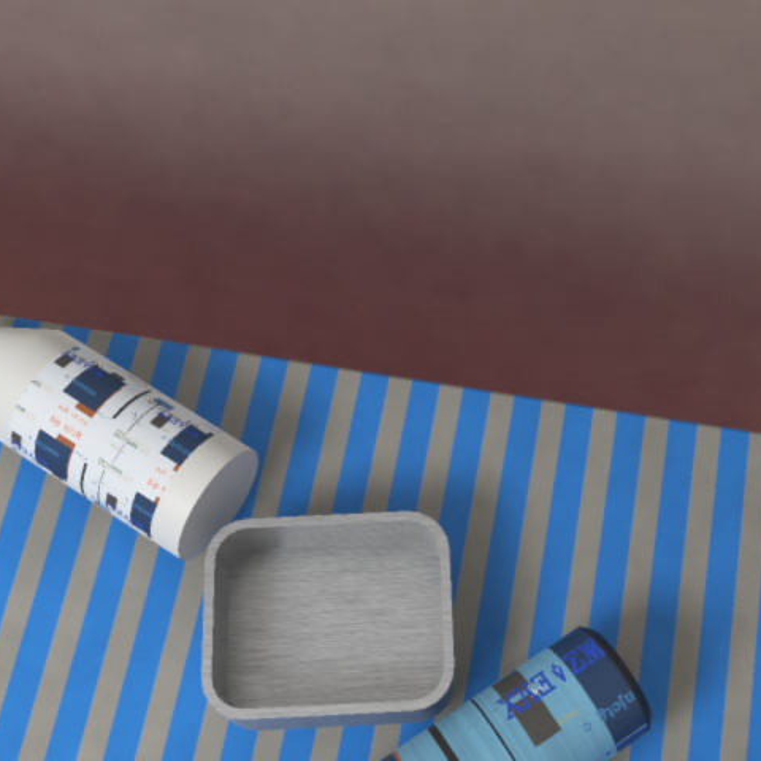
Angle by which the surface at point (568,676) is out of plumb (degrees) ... 69°
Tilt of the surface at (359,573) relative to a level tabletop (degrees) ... 0°
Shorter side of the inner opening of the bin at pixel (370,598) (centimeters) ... 7.8 cm
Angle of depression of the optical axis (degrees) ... 68°
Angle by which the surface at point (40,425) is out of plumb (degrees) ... 56°
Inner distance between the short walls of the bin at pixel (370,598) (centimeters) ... 9.9 cm
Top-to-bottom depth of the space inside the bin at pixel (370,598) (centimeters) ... 3.6 cm
